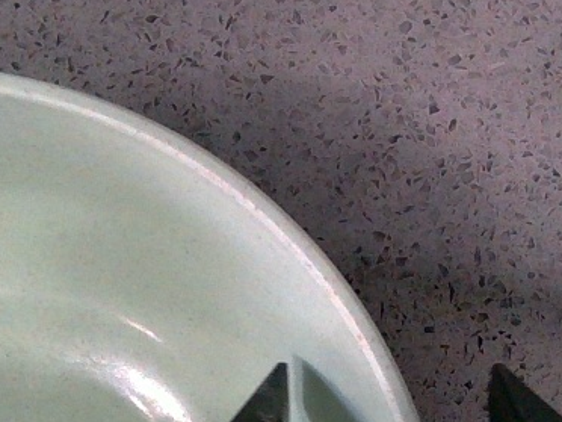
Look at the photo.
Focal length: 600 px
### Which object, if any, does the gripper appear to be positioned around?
The rim of a pale green bowl

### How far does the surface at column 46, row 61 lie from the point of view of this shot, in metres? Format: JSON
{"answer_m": 0.138}

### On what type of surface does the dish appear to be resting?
A speckled, stone-like countertop

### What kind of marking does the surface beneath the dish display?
The surface is covered in small, irregular, dark angular flecks.

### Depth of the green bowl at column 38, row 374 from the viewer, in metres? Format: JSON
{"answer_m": 0.121}

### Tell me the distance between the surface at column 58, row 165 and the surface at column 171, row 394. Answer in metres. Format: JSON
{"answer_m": 0.053}

